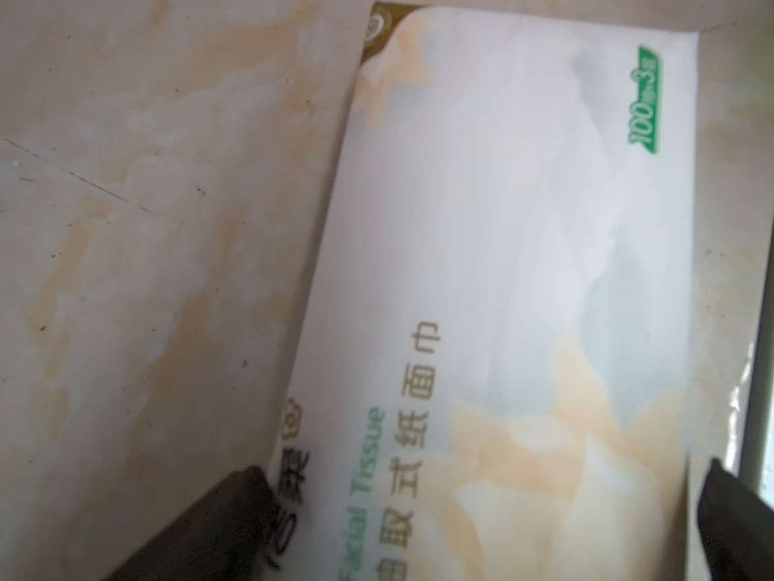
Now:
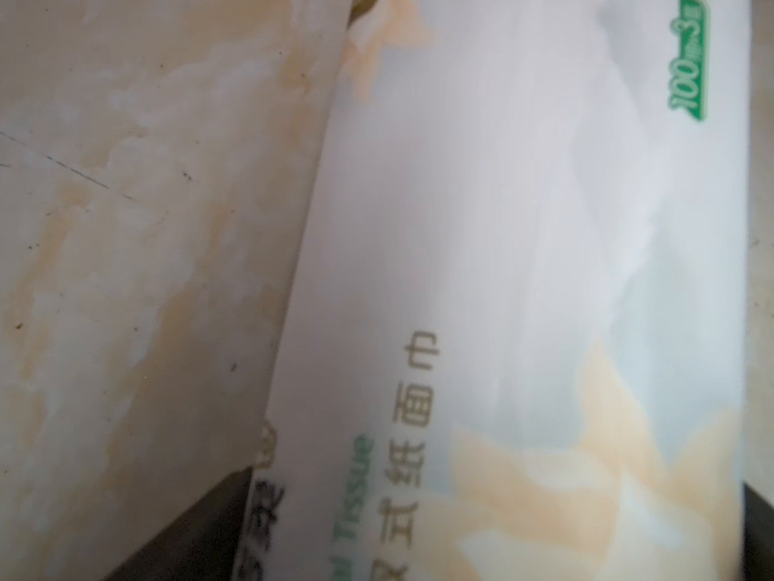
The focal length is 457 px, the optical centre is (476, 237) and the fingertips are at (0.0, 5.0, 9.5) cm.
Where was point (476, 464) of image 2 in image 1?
[469, 428]
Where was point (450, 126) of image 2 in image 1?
[448, 153]
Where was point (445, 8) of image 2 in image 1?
[445, 54]
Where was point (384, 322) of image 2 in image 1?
[394, 314]
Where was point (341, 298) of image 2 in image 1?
[357, 296]
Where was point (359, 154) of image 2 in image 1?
[369, 176]
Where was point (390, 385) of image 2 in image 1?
[399, 366]
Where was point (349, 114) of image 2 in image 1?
[359, 142]
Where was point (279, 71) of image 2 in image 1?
[286, 97]
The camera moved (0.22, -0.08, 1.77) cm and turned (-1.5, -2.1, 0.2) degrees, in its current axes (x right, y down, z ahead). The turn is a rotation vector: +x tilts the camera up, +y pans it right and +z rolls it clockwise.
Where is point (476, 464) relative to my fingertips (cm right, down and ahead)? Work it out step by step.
In image 1: (469, 428)
Lens distortion: small
Corrected for the turn = (469, 428) rotated by (1.5, 2.1, -0.2) degrees = (486, 414)
Disparity in y = 414 - 464 = -50 px
Pixels from centre = 414 - 237 = 177 px
Depth = (focal length · move down - pixels from centre · move ahead) / disparity = (457 · (-0.08) - 177 · 1.77) / (-50) = (-36.56 - 313.29) / (-50) = -349.85 / (-50) = 7.0 cm
Right of the camera ≈ 0.0 cm
Down from the camera ≈ 3.3 cm
From the fingertips = (right, down, depth) - fingertips = (0.0, 3.3, 7.0) - (0.0, 5.0, 9.5) = (0.0, -1.7, -2.5) cm
Between the fingers? no
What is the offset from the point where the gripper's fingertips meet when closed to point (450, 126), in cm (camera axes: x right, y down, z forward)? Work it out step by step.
In image 1: (448, 153)
Lens distortion: small
Corrected for the turn = (448, 153) rotated by (1.5, 2.1, -0.2) degrees = (464, 141)
Disparity in y = 141 - 126 = 15 px
Pixels from centre = 141 - 237 = -96 px
Depth = (focal length · move down - pixels from centre · move ahead) / disparity = (457 · (-0.08) - (-96) · 1.77) / 15 = (-36.56 - (-169.92)) / 15 = 133.36 / 15 = 8.9 cm
Right of the camera ≈ -0.5 cm
Down from the camera ≈ -2.0 cm
From the fingertips = (right, down, depth) - fingertips = (-0.5, -2.0, 8.9) - (0.0, 5.0, 9.5) = (-0.5, -7.0, -0.6) cm
Between the fingers? no
